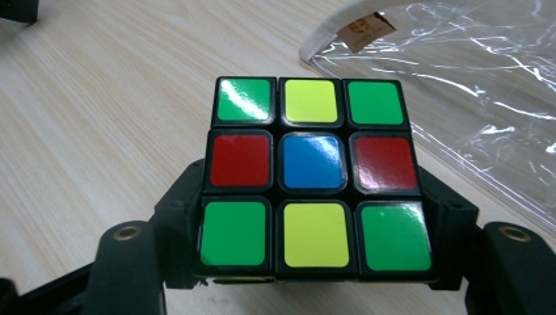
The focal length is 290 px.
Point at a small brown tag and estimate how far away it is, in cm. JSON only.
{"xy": [363, 30], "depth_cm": 16.2}
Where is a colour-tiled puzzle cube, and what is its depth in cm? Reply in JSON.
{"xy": [312, 173], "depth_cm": 6.3}
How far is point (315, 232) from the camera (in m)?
0.058
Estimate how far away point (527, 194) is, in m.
0.143
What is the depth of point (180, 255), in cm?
6.3
